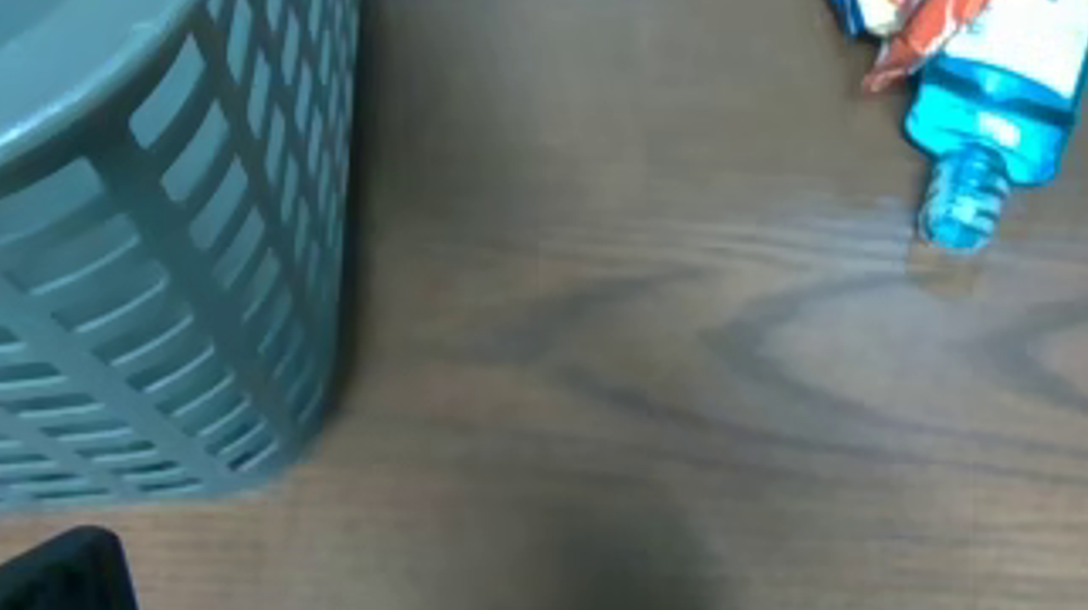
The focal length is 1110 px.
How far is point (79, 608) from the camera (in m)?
0.093
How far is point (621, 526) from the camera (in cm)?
41.1
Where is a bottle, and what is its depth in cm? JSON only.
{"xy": [991, 123], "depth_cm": 47.2}
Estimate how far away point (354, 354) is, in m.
0.446
